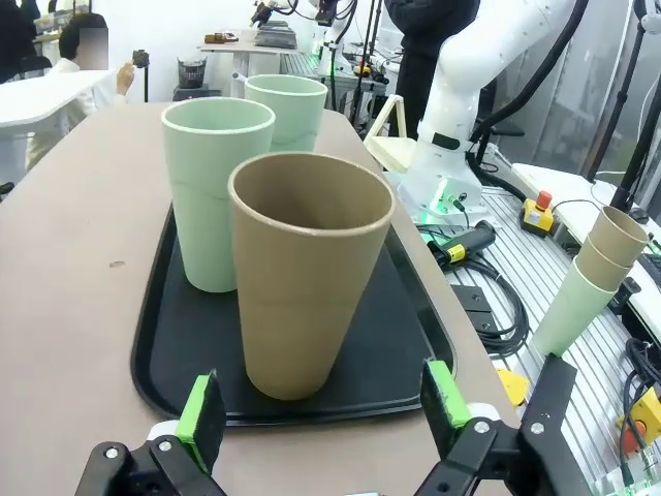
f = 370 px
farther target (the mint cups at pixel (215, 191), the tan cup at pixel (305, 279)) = mint cups
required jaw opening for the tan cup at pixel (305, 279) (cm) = 7
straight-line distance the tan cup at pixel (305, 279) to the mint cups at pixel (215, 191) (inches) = 5
